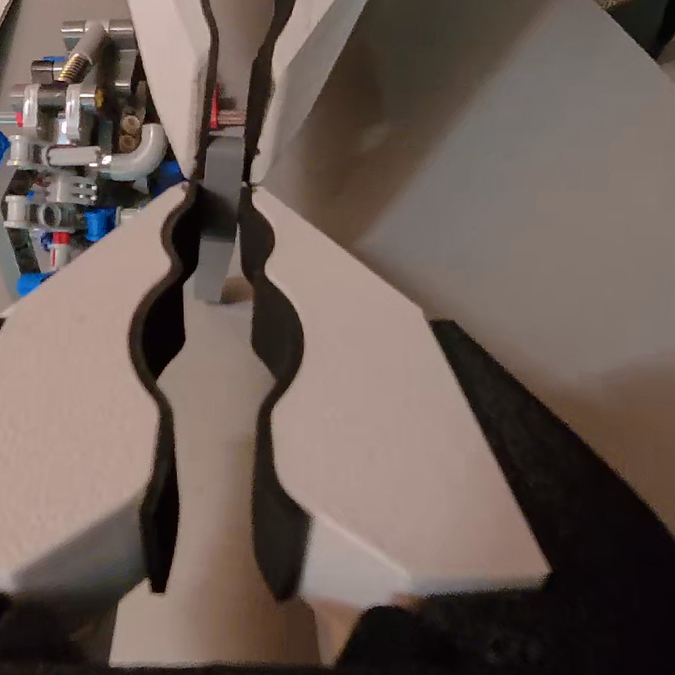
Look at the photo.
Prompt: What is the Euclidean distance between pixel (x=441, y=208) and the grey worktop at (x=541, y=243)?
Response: 2.8 cm

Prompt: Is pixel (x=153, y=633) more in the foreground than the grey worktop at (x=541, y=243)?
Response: yes

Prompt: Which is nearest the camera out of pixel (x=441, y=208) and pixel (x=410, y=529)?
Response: pixel (x=410, y=529)

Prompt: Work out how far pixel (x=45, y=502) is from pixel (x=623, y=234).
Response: 16.4 cm

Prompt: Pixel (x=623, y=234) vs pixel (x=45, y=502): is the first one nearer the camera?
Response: no

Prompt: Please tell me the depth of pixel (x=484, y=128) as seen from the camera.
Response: 20.9 cm

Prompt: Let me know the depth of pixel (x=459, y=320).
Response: 18.5 cm

